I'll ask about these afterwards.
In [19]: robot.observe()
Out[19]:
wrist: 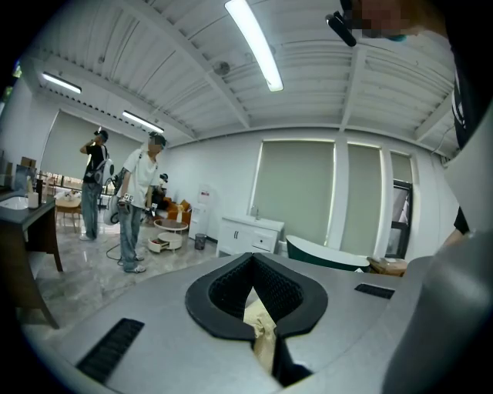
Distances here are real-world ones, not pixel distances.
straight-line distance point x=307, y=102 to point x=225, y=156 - 209 centimetres
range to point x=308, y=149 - 210 centimetres
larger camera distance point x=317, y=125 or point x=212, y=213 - point x=212, y=213
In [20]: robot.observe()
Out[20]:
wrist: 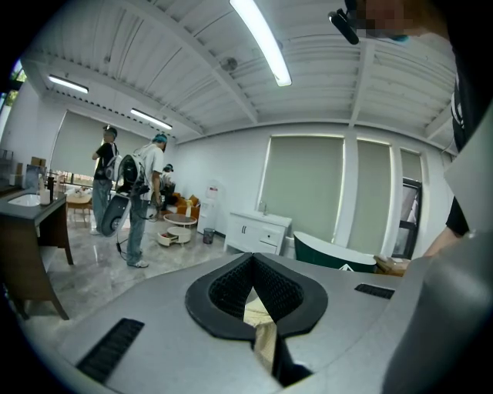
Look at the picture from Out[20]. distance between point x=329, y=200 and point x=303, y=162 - 86 centimetres
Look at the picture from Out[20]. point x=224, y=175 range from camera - 281 centimetres
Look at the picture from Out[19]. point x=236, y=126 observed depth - 253 centimetres
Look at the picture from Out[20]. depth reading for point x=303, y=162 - 209 centimetres
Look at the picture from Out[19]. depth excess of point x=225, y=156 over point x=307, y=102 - 121 centimetres
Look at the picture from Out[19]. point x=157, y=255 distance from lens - 137 centimetres
